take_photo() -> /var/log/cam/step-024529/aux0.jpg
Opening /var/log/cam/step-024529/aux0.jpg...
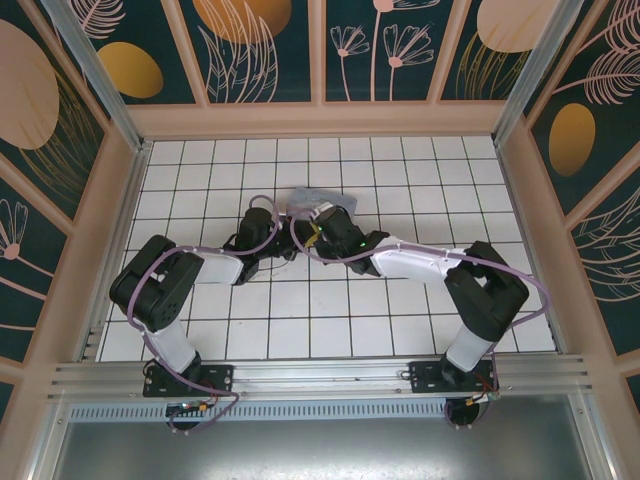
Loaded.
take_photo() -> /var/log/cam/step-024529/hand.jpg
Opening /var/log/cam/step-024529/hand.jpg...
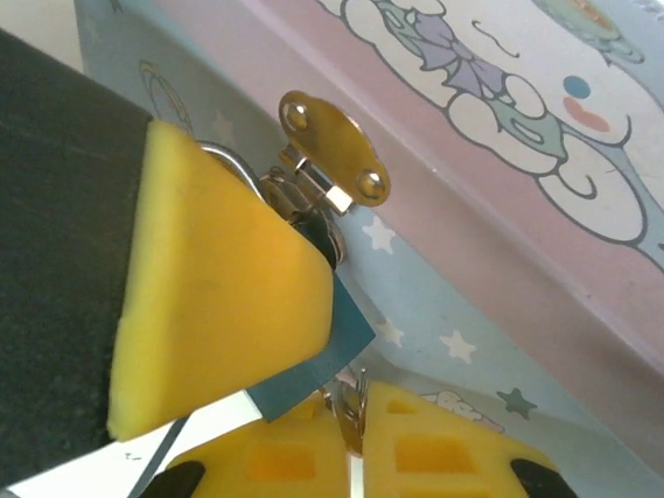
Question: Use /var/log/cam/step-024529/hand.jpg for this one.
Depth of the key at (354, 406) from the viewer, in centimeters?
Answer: about 8.2 cm

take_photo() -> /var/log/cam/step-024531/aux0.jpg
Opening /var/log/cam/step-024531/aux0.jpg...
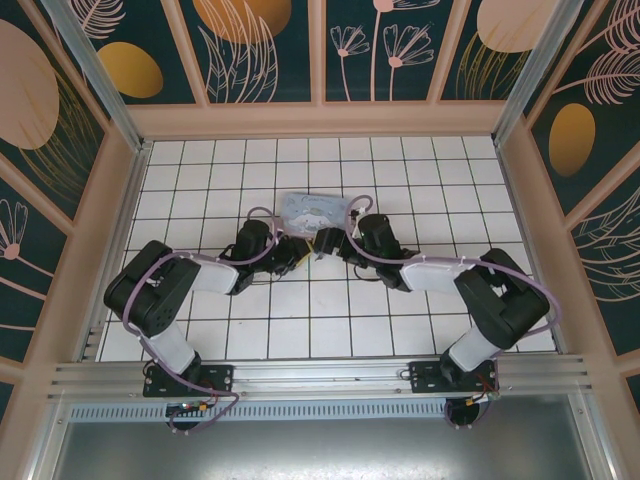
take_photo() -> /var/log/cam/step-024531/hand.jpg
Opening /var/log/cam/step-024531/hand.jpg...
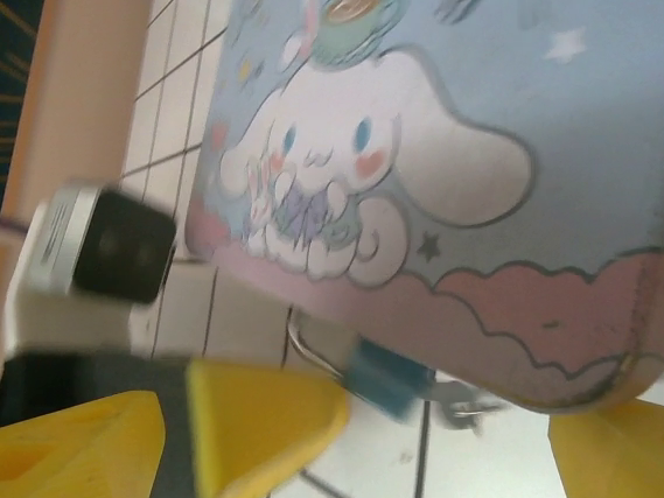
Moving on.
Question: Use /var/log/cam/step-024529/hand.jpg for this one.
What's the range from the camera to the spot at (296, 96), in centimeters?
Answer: about 7.7 cm

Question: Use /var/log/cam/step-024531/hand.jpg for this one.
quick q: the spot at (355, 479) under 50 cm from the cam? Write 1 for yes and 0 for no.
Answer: 1

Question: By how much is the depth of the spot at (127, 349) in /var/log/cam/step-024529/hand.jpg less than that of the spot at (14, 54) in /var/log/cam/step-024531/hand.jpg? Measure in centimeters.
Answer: 53.3 cm

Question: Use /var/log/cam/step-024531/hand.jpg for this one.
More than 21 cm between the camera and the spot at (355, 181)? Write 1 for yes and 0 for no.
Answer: 0

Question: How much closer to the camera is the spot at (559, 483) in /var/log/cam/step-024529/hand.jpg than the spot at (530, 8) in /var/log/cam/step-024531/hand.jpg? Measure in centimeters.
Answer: 2.4 cm

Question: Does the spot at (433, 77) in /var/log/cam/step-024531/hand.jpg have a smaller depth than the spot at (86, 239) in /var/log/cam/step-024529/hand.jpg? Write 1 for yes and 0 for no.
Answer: 0

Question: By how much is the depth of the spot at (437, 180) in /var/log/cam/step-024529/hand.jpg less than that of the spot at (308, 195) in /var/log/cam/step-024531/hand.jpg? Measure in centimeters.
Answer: 6.0 cm

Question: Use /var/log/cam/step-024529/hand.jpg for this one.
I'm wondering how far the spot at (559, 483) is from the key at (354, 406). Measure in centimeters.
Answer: about 3.5 cm

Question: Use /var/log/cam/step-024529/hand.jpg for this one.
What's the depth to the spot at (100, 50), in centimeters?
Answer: about 11.1 cm

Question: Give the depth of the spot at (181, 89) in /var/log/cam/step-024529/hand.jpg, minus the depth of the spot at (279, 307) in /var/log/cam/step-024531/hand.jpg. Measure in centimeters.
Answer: -16.7 cm

